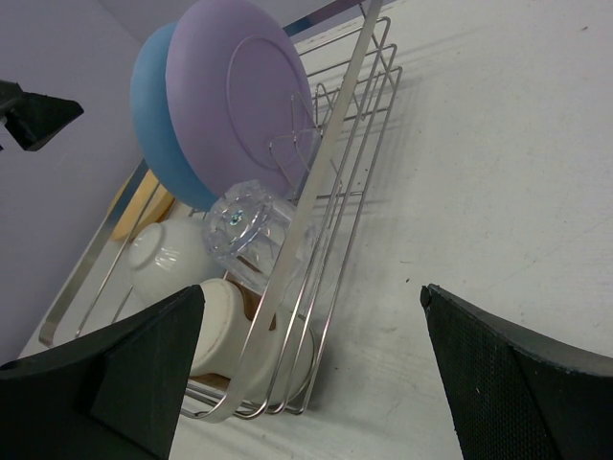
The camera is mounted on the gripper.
Q1. What's the camera depth reading for the surface at (x=32, y=276)?
A1. 28.5 inches

Q2. How far is the surface at (x=55, y=386) from me, looking through this camera?
A2. 2.5 inches

Q3. Report the depth value at the surface at (x=278, y=424).
A3. 11.9 inches

Q4. How far is the surface at (x=32, y=276) located from the surface at (x=290, y=373)?
A4. 28.0 inches

